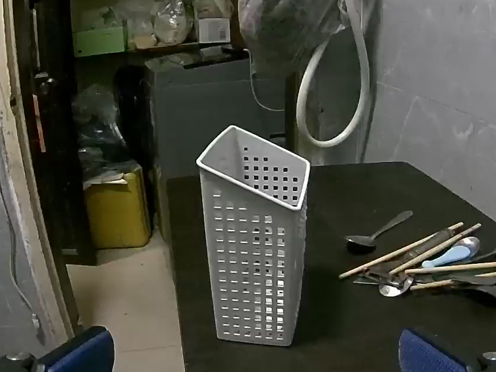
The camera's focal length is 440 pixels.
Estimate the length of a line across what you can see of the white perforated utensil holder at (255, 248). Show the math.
True size ≈ 20.6 cm
Opposite edges: (242, 342), (254, 135)
Size in pixels = √((254 − 242)² + (342 − 135)²) = 207 px
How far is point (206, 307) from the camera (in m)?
0.471
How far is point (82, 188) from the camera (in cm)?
184.7
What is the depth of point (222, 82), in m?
1.371
